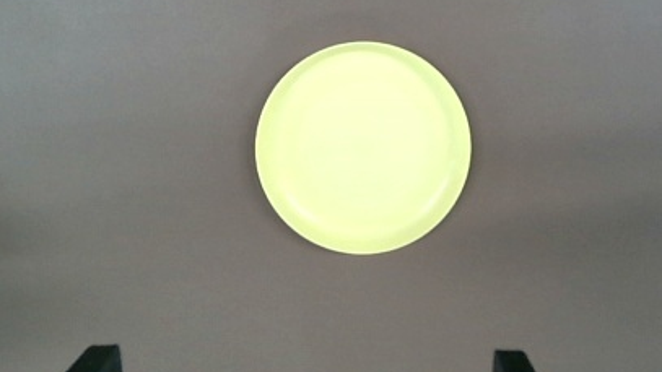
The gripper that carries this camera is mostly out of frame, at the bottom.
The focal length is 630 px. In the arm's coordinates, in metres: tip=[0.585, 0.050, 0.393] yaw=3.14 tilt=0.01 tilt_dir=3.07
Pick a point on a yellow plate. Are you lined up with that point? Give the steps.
Yellow plate: pixel (363, 130)
Where the gripper would land: (333, 154)
Gap right in the picture ≈ 0.026 m
Gap up in the picture ≈ 0.020 m
Picture right, in the arm's axes = (cos(yaw), sin(yaw)) = (cos(3.14), sin(3.14)) = (-1.000, 0.002)
Picture up, in the arm's axes = (-sin(yaw), cos(yaw)) = (-0.002, -1.000)
Move = gap right · picture right + gap up · picture up = 0.026 · (-1.000, 0.002) + 0.020 · (-0.002, -1.000) = (-0.026, -0.020) m
Goal = tip + move = (0.585, 0.050) + (-0.026, -0.020) = (0.559, 0.030) m
Length of the move = √((-0.026)² + (-0.020)²) = 0.033 m
Lined up (within 0.02 m)? 0.033 ≥ 0.02, so no
